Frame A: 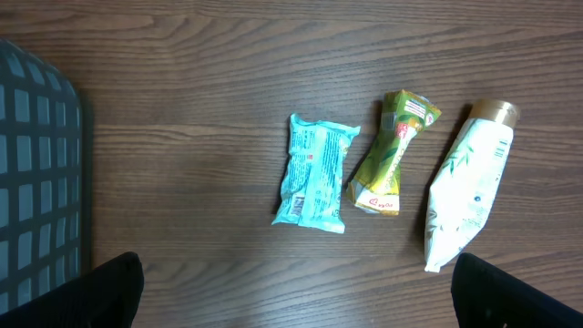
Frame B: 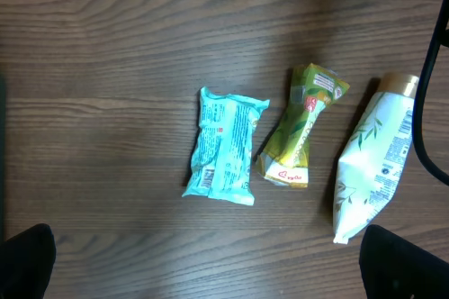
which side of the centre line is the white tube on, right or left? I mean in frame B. right
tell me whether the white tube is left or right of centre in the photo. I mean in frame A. right
